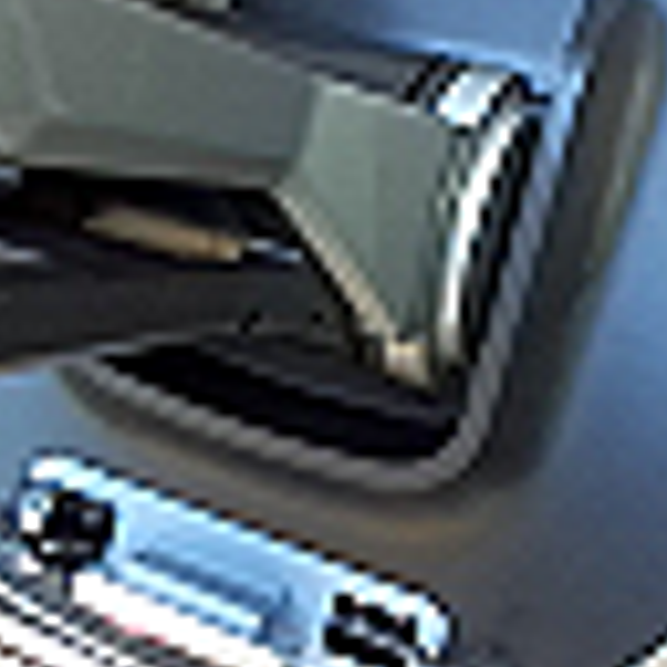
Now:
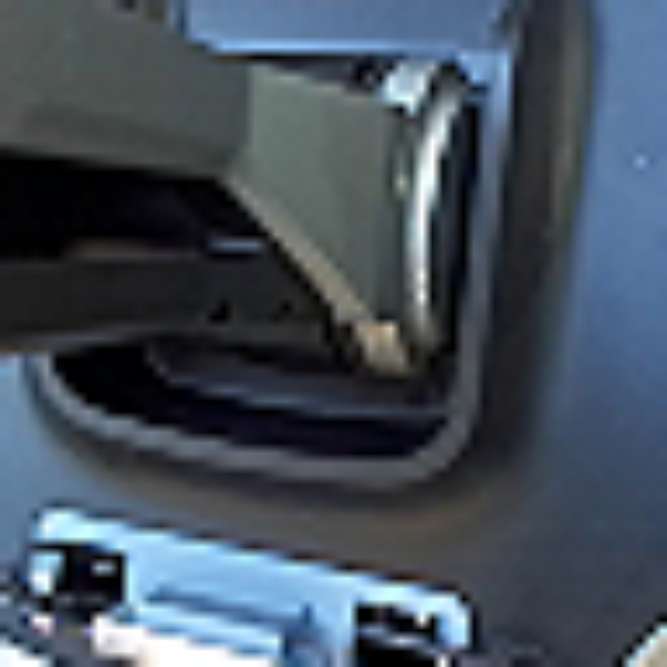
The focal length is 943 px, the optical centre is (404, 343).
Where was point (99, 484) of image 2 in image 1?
[101, 438]
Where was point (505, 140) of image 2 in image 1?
[557, 165]
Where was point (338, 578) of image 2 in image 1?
[322, 567]
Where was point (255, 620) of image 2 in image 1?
[236, 596]
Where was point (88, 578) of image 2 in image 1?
[76, 526]
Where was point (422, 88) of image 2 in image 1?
[484, 105]
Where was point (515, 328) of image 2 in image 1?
[538, 352]
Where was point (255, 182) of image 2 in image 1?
[303, 196]
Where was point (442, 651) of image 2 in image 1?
[415, 654]
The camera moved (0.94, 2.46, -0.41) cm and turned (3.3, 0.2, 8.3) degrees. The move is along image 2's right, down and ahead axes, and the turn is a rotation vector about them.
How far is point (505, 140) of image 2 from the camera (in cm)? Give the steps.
In image 1: (557, 165)
Lens distortion: small
With the camera's turn undone = (557, 165) rotated by (-3.3, -0.2, -8.3) degrees = (529, 201)
Parallax in y = 201 - 140 = 61 px
Pixels from centre = 201 - 343 = -142 px
Depth = (focal length × move down - pixels from centre × move ahead) / parallax = (943 × 2.46 - (-142) × (-0.41)) / 61 = (2319.78 - 58.22) / 61 = 2261.56 / 61 = 37.1 cm
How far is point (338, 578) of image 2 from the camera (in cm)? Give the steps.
In image 1: (322, 567)
Lens distortion: small
With the camera's turn undone = (322, 567) rotated by (-3.3, -0.2, -8.3) degrees = (355, 635)
Parallax in y = 635 - 578 = 57 px
Pixels from centre = 635 - 343 = 292 px
Depth = (focal length × move down - pixels from centre × move ahead) / parallax = (943 × 2.46 - 292 × (-0.41)) / 57 = (2319.78 - (-119.72)) / 57 = 2439.5 / 57 = 42.8 cm
